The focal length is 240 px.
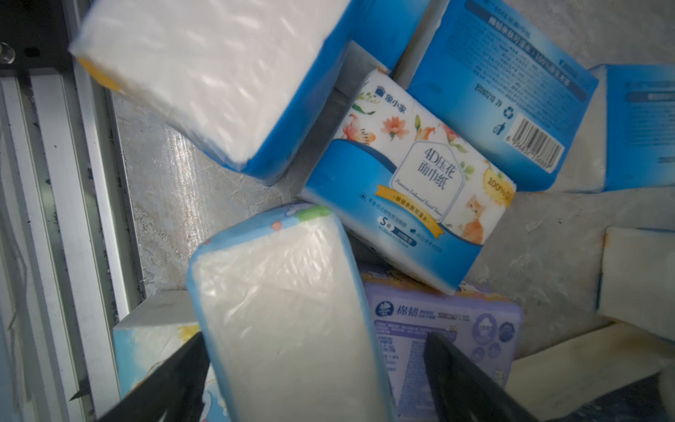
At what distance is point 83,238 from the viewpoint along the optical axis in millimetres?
187

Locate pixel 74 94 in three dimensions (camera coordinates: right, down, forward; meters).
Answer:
(-0.193, -0.085, 0.183)

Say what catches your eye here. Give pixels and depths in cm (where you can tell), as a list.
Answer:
- lilac pack (438,325)
- floral-front pack (408,174): 15.1 cm
- light-blue-edged pack (292,320): 7.5 cm

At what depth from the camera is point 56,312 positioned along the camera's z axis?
0.610 feet

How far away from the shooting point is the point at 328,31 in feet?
0.266

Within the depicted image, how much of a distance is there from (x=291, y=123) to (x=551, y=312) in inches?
13.81

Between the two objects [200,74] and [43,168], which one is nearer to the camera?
[200,74]

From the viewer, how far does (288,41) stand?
79 millimetres

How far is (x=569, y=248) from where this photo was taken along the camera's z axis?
0.267m

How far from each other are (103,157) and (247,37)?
186mm

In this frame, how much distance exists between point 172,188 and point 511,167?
0.265 meters

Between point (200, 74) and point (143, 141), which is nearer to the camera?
point (200, 74)

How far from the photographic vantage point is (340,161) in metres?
0.146

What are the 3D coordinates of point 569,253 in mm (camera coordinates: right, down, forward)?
(281, 44, 268)

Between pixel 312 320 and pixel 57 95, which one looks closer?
pixel 312 320

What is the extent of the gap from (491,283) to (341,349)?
9.84 inches

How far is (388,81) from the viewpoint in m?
0.148

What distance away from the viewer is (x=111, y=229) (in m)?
0.189
